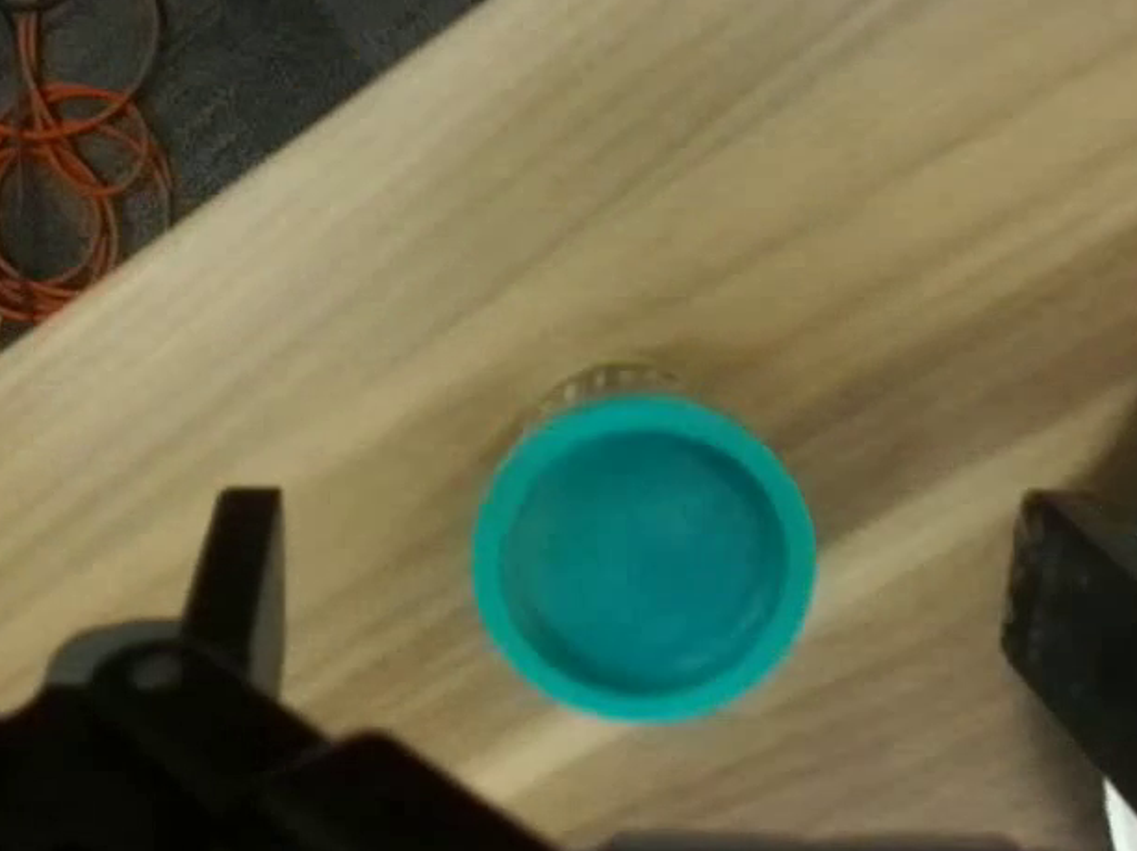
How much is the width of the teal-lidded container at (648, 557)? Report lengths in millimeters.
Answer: 51 mm
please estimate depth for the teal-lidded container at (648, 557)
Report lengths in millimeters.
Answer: 208 mm
